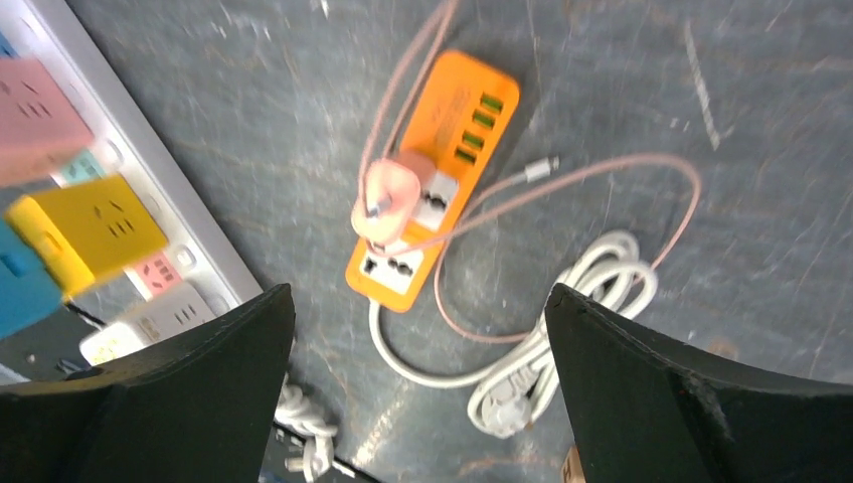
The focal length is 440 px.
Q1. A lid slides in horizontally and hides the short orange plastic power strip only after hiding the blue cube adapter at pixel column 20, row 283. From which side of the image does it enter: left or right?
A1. left

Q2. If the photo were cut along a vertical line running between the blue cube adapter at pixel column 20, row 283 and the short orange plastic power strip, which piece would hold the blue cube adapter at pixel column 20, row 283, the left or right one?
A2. left

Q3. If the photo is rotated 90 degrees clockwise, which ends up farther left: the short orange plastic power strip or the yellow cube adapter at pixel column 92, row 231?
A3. the yellow cube adapter

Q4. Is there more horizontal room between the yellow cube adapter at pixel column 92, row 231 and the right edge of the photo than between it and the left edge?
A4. yes

